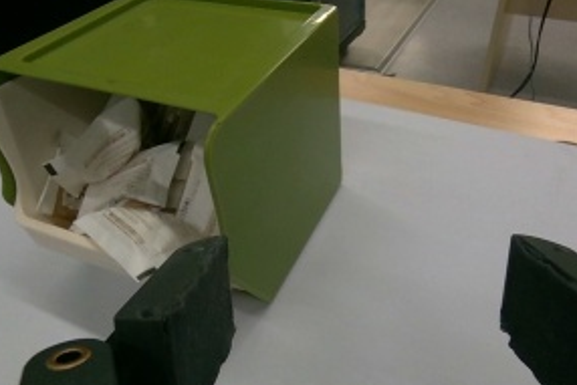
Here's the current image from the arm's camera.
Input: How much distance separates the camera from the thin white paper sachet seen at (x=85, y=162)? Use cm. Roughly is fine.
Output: 23 cm
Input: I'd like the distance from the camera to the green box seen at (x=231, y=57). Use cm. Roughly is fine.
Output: 21 cm
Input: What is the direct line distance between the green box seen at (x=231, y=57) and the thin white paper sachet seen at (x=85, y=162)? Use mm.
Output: 94 mm
